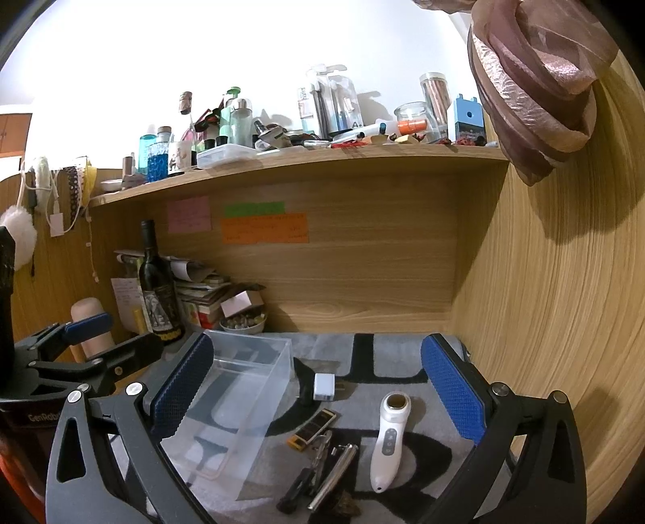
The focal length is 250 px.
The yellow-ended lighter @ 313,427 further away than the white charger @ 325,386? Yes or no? no
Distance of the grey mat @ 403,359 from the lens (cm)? 41.5cm
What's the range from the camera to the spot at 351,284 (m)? 0.529m
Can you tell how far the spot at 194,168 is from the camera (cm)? 31.4cm
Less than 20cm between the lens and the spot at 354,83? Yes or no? no
